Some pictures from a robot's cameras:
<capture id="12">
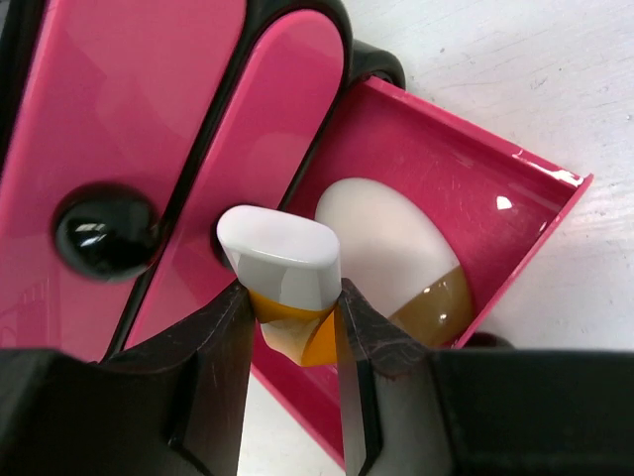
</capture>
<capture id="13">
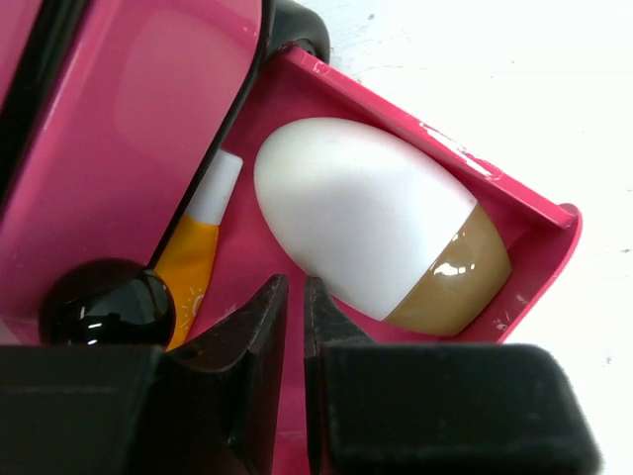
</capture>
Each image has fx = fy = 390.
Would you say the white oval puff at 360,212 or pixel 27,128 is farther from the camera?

The more distant is the white oval puff at 360,212.

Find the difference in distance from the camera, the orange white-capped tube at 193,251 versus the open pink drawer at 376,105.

2.4 cm.

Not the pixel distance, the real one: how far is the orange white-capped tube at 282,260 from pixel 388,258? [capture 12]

Somewhere around 9.2 cm.

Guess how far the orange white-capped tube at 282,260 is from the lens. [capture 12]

About 10.7 cm from the camera.

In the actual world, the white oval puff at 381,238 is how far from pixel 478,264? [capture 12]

Around 4.8 cm, point to point.

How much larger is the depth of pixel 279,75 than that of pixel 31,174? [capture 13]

Roughly 7.8 cm farther from the camera.

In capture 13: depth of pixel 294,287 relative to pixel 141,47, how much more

Pixel 294,287 sits 9.7 cm further back.

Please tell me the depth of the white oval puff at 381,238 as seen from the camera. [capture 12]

The camera is 19.0 cm from the white oval puff at 381,238.

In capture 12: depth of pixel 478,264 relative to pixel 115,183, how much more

7.2 cm.

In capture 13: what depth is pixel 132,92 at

Estimated at 7.6 cm.

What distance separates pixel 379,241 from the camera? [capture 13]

12.7 cm or so.

